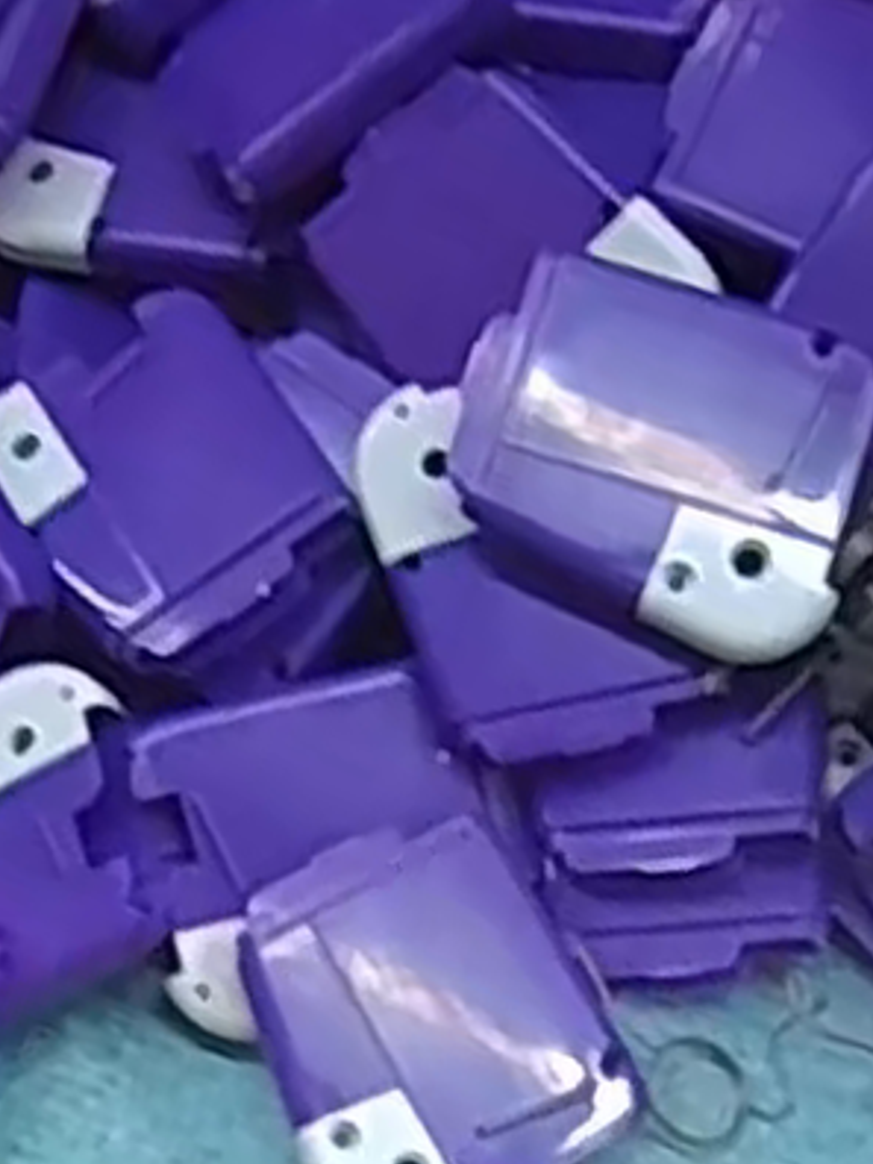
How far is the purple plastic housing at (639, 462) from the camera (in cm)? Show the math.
Endpoints: (464, 367), (846, 524)
Actual span ≈ 6.4 cm
Span in pixels = √((846 - 464)² + (524 - 367)²) = 413 px
Focal length ≈ 2070 px
Depth = focal length × actual span / span in pixels = 2070 × 6.4 / 413 = 32.1 cm
